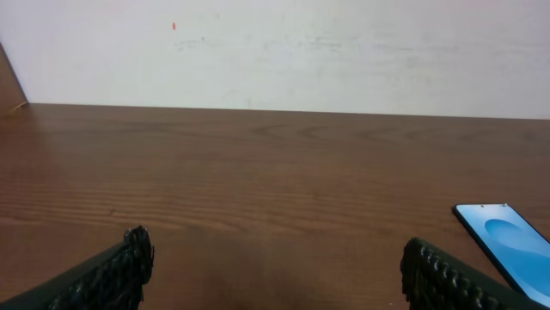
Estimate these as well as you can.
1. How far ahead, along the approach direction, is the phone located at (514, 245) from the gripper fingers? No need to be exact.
16 cm
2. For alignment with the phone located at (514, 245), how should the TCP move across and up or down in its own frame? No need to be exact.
26 cm to the right; 15 cm down
